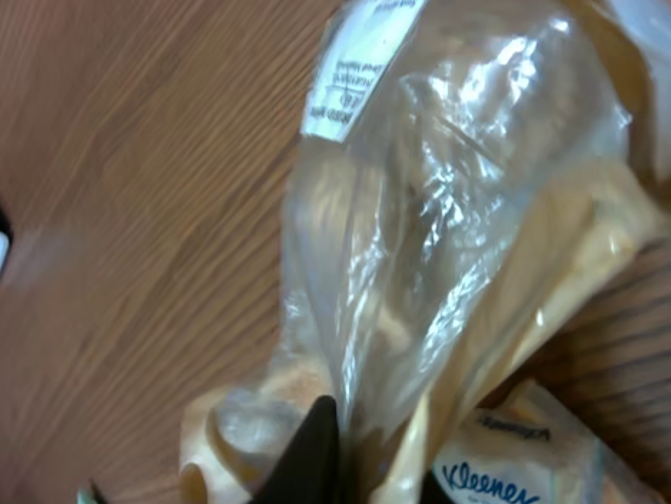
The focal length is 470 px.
Determine whether point (198, 209) is located at a distance greater than 200 millimetres from the camera. Answer: Yes.
what depth is point (138, 159) at
In millimeters, please. Say it as you would aloud. Answer: Two hundred ninety-five millimetres.
Which one is less deep in the scene, point (225, 56) or point (163, 254)? Answer: Point (225, 56).
I want to know how far point (172, 47) is from the camera. In millimeters, please. Say it as you would aloud. Answer: Two hundred sixty-two millimetres.
What's the distance between point (172, 47) and point (198, 209) in millimeters? Say it as you would aloud. Answer: Ninety-one millimetres.
Point (3, 96): less than 200 millimetres from camera? Answer: No.
Find the depth of point (69, 252). In millimeters, please. Say it as you would aloud. Answer: Three hundred sixty-two millimetres.
